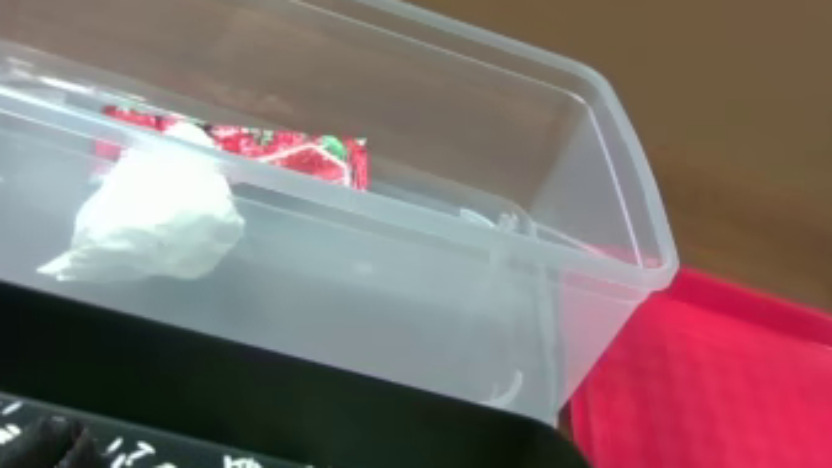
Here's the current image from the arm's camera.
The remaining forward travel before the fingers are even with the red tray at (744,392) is 25.0cm.
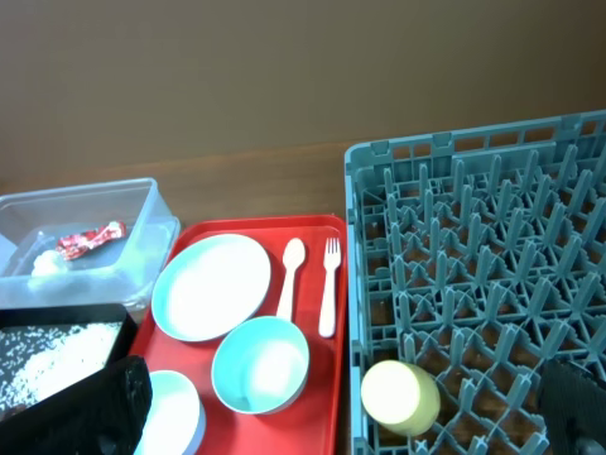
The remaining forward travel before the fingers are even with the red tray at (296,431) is 25.8cm.
